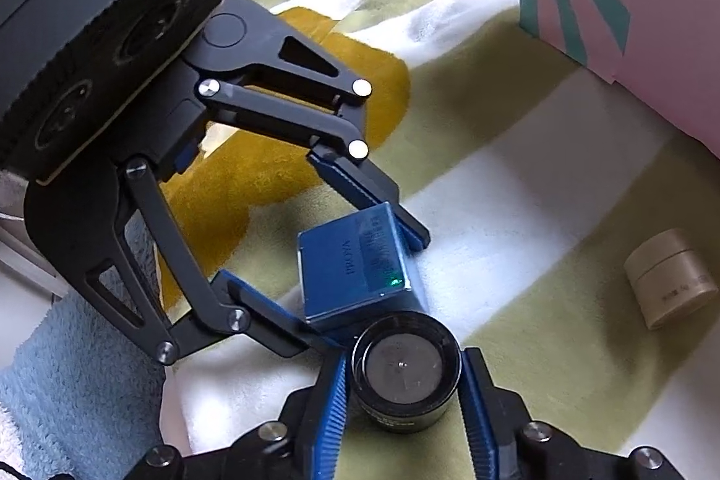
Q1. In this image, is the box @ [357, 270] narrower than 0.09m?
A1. Yes

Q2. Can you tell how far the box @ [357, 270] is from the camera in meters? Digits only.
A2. 0.115

